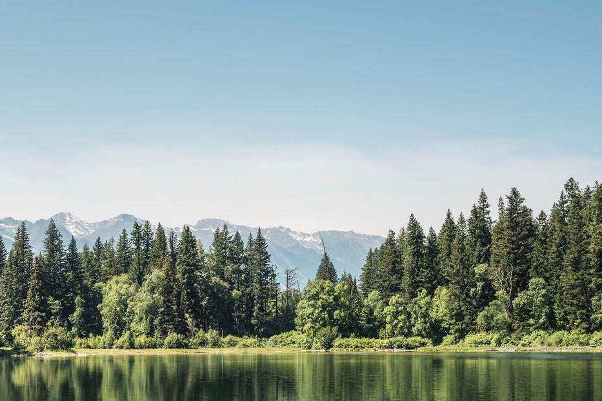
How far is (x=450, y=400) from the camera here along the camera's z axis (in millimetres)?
47333

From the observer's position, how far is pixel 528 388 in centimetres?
5470

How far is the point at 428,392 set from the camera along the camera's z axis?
5299 cm

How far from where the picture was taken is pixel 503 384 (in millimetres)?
58552

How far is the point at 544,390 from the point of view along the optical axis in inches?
2088

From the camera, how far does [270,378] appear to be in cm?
6841
